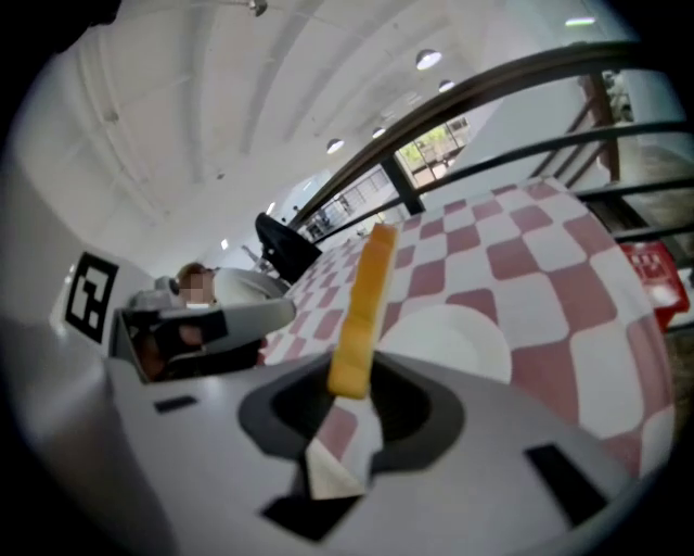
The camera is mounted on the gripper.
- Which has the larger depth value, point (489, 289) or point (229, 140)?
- point (229, 140)
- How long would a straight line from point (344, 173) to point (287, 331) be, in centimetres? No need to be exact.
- about 62 cm
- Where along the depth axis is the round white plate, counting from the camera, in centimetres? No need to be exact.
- about 16 cm
